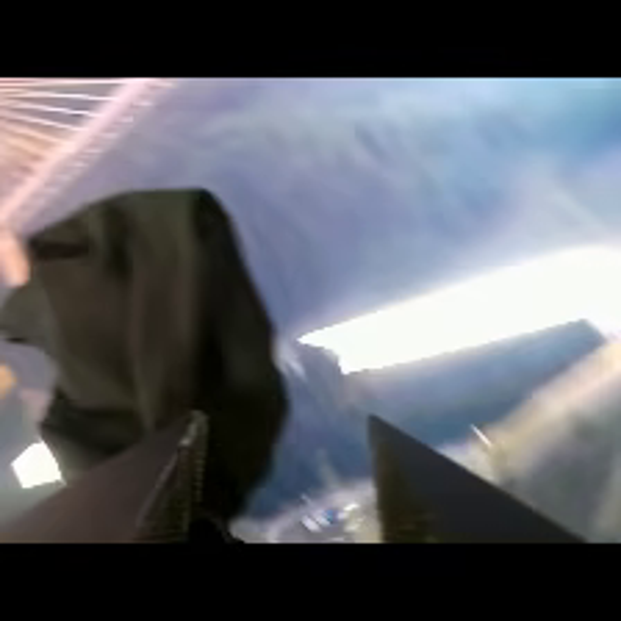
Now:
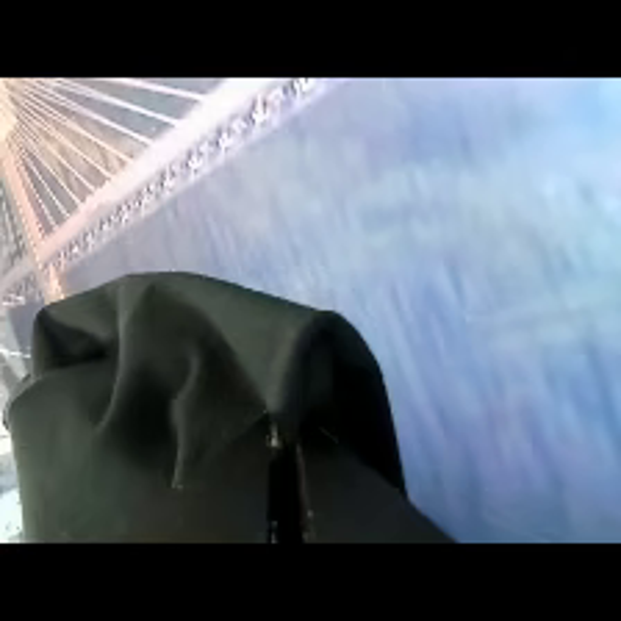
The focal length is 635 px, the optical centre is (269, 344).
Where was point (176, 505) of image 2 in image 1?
on the gripper
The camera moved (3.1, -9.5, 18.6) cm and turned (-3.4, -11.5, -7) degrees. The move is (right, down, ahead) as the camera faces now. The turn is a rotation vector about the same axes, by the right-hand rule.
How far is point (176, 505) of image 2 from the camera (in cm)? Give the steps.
Same point in image 1: it moves with the camera, so can't triangulate
Depth by eye: about 12.9 cm
